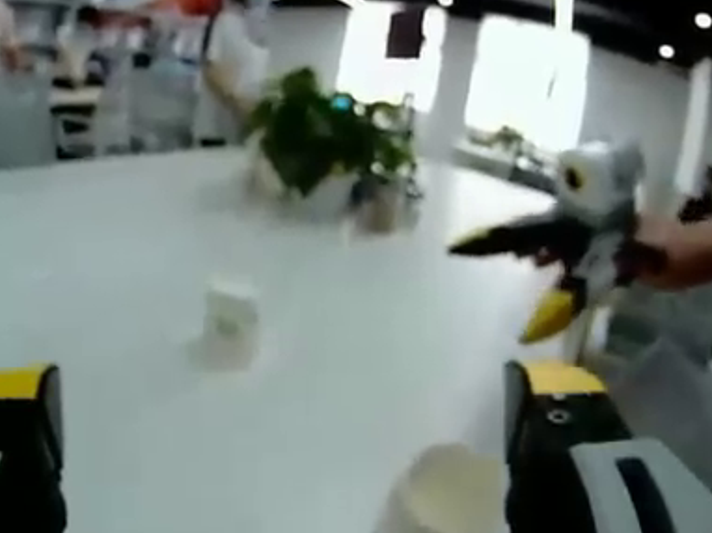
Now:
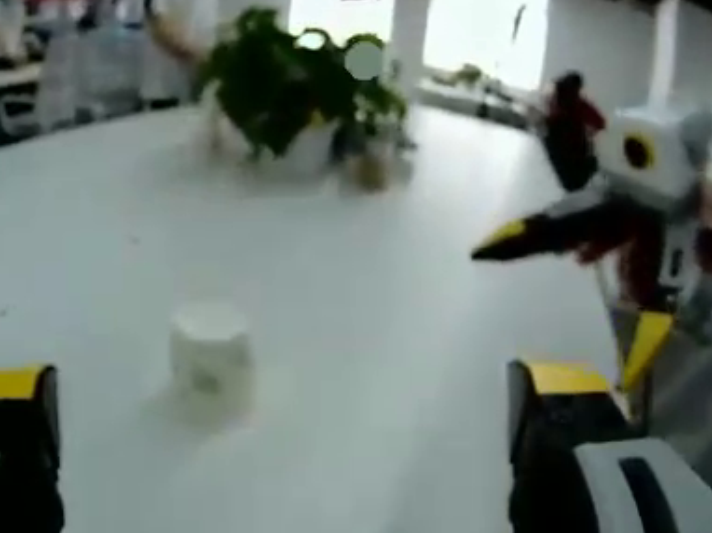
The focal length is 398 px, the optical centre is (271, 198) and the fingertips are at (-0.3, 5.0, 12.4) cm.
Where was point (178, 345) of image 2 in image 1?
[212, 302]
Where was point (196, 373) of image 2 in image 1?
[221, 323]
